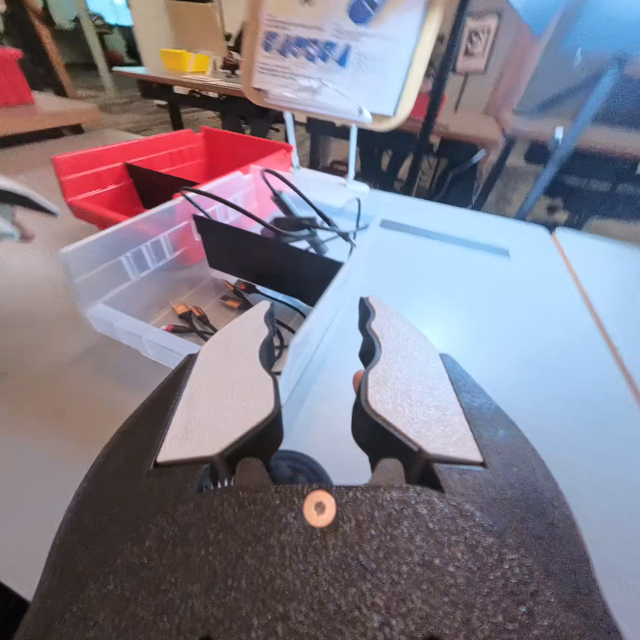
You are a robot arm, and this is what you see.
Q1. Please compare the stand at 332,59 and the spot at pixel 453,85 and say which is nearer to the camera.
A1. the stand at 332,59

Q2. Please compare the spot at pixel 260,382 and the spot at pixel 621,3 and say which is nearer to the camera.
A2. the spot at pixel 260,382

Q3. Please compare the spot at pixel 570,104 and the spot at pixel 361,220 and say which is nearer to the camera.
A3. the spot at pixel 361,220

